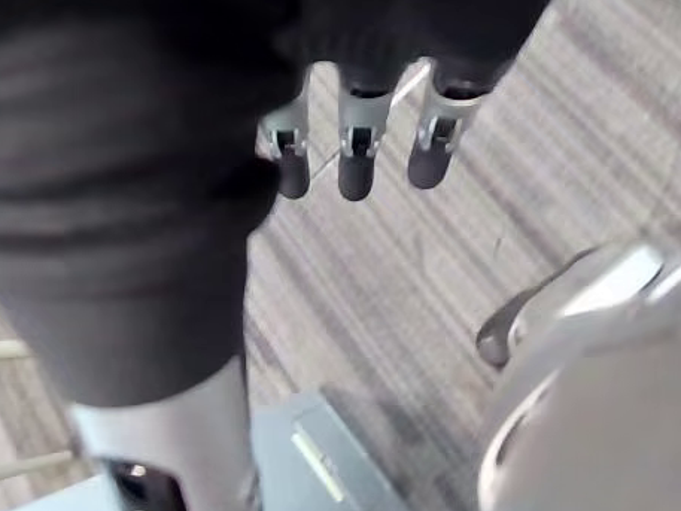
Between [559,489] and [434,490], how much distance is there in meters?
0.508

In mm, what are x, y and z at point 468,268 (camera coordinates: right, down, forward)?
(170, 18, 599)

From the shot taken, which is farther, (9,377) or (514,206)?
(9,377)

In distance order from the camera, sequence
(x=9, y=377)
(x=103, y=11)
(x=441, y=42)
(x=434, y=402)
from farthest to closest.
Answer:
1. (x=9, y=377)
2. (x=434, y=402)
3. (x=441, y=42)
4. (x=103, y=11)

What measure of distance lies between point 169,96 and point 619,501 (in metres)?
0.183

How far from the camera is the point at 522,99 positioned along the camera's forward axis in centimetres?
57.0

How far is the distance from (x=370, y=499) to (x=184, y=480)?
0.521m

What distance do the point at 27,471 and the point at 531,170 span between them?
130.4 centimetres

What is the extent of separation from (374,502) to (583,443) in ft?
1.356

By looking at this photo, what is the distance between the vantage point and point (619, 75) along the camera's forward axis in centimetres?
52.4

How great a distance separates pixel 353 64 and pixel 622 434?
16.4 cm

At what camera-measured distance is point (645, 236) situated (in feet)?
1.684

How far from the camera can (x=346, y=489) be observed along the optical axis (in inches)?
19.94

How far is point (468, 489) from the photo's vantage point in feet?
1.965

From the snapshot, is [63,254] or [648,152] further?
[648,152]

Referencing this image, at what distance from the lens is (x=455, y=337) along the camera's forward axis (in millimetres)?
607

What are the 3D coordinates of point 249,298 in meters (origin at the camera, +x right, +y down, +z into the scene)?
(-0.156, 0.074, 0.769)

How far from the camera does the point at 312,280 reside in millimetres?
709

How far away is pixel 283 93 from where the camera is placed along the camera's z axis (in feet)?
0.176

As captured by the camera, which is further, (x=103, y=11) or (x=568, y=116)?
(x=568, y=116)

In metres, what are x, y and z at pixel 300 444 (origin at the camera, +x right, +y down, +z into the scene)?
(-0.046, 0.214, 0.508)

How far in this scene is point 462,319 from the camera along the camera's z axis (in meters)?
0.603

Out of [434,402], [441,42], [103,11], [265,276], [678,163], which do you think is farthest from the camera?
[265,276]
